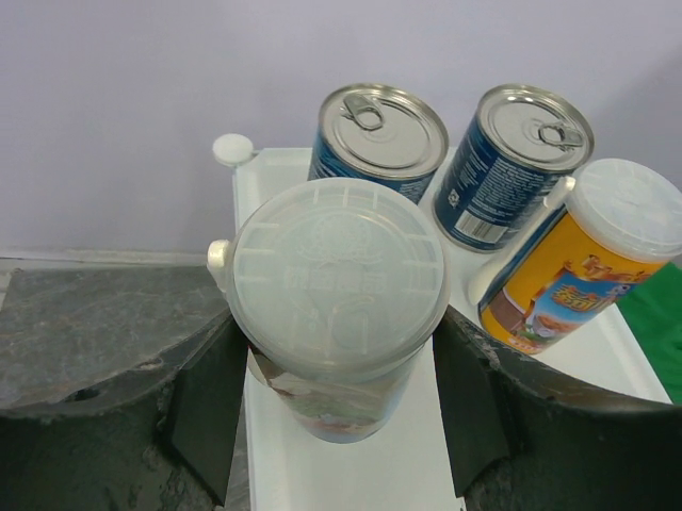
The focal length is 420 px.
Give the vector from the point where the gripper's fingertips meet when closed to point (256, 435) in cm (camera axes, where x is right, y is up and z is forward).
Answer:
(-5.2, -8.9, 9.9)

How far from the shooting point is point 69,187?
51.7cm

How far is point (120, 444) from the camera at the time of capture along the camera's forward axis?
64mm

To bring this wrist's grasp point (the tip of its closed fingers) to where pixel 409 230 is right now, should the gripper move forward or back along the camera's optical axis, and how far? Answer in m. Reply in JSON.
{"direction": "back", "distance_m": 0.024}

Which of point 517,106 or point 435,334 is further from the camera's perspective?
point 517,106

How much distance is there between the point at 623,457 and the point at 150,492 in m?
0.07

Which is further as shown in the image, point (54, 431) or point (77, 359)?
point (77, 359)

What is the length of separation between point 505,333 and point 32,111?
1.649 feet

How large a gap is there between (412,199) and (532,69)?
0.29 meters

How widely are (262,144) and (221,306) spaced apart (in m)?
0.26

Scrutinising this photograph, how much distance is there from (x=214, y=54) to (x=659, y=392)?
0.47 metres

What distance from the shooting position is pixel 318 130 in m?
0.26

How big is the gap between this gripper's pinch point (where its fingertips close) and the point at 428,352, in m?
0.18

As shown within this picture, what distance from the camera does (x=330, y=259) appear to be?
120 mm

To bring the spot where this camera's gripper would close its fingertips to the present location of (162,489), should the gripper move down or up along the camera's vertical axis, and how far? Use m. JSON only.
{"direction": "down", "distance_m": 0.025}

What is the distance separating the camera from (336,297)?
115mm

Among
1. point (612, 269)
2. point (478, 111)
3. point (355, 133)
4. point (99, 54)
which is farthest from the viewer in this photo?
point (99, 54)

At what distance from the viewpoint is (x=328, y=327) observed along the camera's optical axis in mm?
112

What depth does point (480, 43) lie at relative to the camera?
0.41 m

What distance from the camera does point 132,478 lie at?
6.8 centimetres

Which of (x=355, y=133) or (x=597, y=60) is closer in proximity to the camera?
(x=355, y=133)

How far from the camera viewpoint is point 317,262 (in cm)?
11.9

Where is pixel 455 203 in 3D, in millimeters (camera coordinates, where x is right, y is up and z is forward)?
(88, 41, 337)

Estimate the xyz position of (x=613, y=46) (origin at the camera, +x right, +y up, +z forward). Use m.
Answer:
(0.282, 0.221, 0.436)

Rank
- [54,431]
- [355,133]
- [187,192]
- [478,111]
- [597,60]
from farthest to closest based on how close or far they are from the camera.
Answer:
[187,192] → [597,60] → [478,111] → [355,133] → [54,431]

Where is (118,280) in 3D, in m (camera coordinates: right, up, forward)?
(-0.341, -0.039, 0.617)

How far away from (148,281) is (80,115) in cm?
26.7
